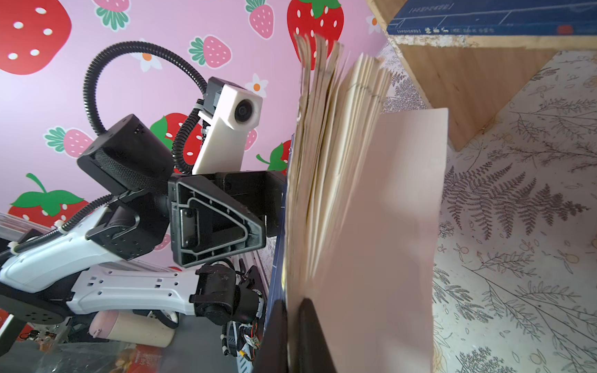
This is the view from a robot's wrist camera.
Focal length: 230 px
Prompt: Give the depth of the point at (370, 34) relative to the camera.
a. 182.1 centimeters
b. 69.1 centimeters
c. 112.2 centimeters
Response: b. 69.1 centimeters

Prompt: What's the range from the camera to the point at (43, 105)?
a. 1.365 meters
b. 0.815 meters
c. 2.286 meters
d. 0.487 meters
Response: d. 0.487 meters

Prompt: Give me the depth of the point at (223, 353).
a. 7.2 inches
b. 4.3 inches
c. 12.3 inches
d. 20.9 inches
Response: d. 20.9 inches

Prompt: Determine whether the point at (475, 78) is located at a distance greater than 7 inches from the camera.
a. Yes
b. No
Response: a. Yes

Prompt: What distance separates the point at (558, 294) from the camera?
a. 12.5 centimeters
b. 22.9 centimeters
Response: b. 22.9 centimeters

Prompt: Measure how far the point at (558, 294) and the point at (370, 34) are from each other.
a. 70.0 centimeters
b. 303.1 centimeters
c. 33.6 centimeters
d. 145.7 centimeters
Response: a. 70.0 centimeters

